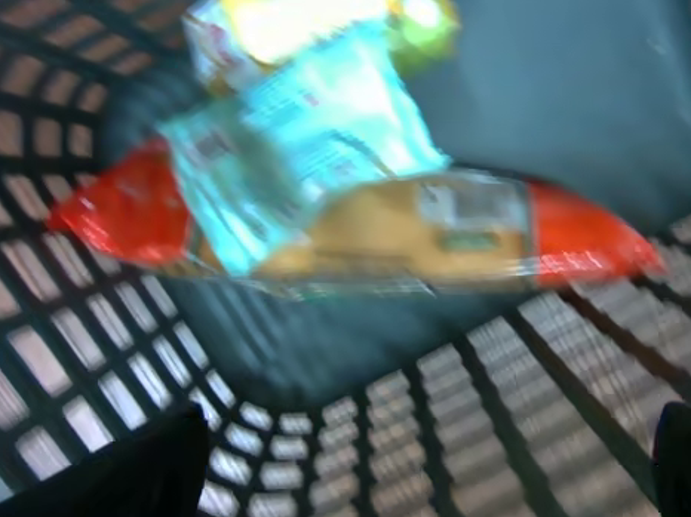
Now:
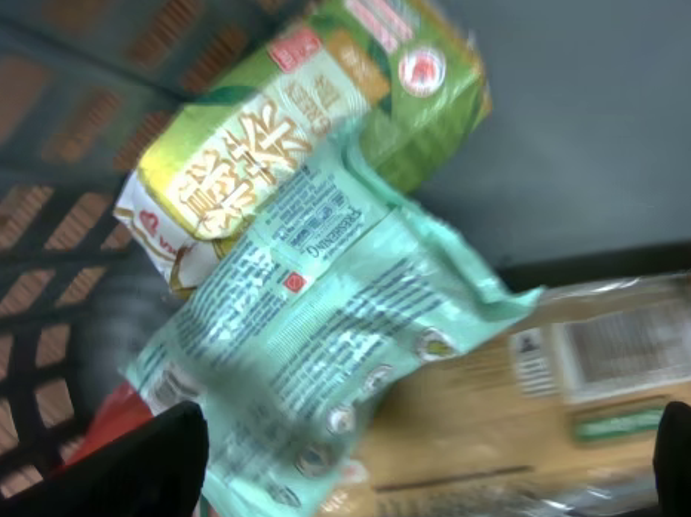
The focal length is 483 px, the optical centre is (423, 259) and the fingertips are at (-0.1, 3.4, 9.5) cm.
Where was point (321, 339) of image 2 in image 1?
[320, 140]
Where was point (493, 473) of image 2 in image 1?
[389, 256]
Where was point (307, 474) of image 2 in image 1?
[279, 220]
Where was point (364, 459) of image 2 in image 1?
[310, 233]
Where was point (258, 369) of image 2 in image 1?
[274, 146]
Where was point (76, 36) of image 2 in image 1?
out of view
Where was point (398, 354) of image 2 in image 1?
[362, 163]
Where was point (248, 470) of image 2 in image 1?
[242, 207]
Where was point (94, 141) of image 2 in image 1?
out of view
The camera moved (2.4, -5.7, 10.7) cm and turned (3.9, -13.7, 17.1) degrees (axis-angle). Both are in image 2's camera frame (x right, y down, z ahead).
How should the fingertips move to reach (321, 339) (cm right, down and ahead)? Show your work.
In image 1: (320, 140)
Lens distortion: small
Without the rotation = (320, 140) rotated by (-3.9, 13.7, -17.1) degrees = (412, 194)
Disparity in y = 194 - 339 = -145 px
Pixels from centre = 194 - 259 = -65 px
Depth = (focal length * move down - pixels from centre * move ahead) / disparity = (483 * (-5.7) - (-65) * 10.7) / (-145) = (-2753.1 - (-695.5)) / (-145) = -2057.6 / (-145) = 14.2 cm
Right of the camera = (x - centre x) * depth / focal length = (321 - 423) * 14.2 / 483 = -3.0 cm
Down from the camera = (y - centre y) * depth / focal length = (339 - 259) * 14.2 / 483 = 2.4 cm
Offset = (right, down, depth) - fingertips = (-3.0, 2.4, 14.2) - (-0.1, 3.4, 9.5) = (-2.9, -1.0, 4.7) cm
If I closed now, would that point be between the fingertips? no
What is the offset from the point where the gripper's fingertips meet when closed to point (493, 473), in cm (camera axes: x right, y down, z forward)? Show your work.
In image 1: (389, 256)
Lens distortion: small
Without the rotation = (389, 256) rotated by (-3.9, 13.7, -17.1) degrees = (509, 282)
Disparity in y = 282 - 473 = -191 px
Pixels from centre = 282 - 259 = 23 px
Depth = (focal length * move down - pixels from centre * move ahead) / disparity = (483 * (-5.7) - 23 * 10.7) / (-191) = (-2753.1 - 246.1) / (-191) = -2999.2 / (-191) = 15.7 cm
Right of the camera = (x - centre x) * depth / focal length = (493 - 423) * 15.7 / 483 = 2.3 cm
Down from the camera = (y - centre y) * depth / focal length = (473 - 259) * 15.7 / 483 = 7.0 cm
Offset = (right, down, depth) - fingertips = (2.3, 7.0, 15.7) - (-0.1, 3.4, 9.5) = (2.4, 3.6, 6.2) cm
If I closed now, would that point be between the fingertips? no
